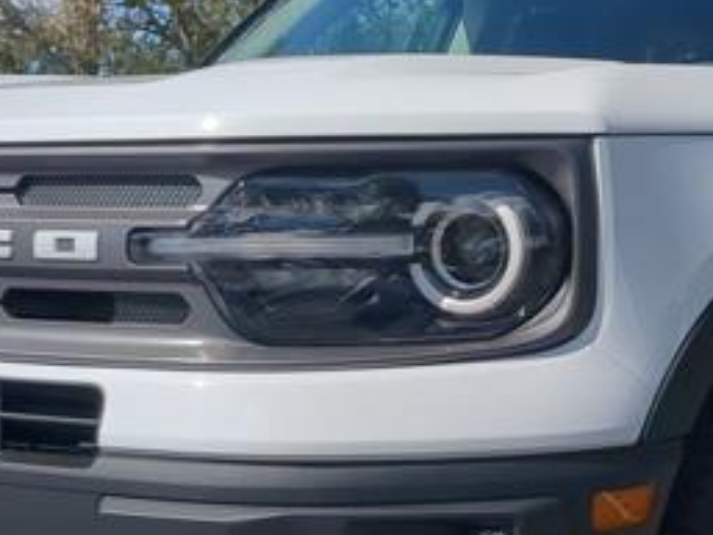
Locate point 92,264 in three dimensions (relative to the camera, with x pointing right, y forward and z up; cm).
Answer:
(-39, 243, 0)

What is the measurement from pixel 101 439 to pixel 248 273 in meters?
0.31

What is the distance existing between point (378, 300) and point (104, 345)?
0.42 meters

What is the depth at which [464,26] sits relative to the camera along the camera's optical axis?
3.95 meters

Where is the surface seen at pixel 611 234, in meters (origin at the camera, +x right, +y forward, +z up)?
(0.37, 2.35, 0.05)

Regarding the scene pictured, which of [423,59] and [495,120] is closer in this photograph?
[495,120]

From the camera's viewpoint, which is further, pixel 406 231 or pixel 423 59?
pixel 423 59

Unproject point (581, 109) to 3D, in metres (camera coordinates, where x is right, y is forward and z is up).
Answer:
(0.33, 2.36, 0.23)

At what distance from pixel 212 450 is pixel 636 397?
0.62 meters

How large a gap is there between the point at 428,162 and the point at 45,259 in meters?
0.61

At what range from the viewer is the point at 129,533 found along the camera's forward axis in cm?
226

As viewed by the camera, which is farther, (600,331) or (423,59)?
(423,59)

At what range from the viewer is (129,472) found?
89.8 inches

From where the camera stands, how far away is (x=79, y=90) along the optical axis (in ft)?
9.08

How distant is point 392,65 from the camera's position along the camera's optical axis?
2824 millimetres

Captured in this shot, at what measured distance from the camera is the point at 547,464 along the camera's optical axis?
89.3 inches

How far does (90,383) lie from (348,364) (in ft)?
1.25

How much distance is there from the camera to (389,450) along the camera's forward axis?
2.23 m

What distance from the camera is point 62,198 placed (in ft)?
8.23

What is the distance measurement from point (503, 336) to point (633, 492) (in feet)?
1.01

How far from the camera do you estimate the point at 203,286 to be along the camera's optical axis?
2347 millimetres
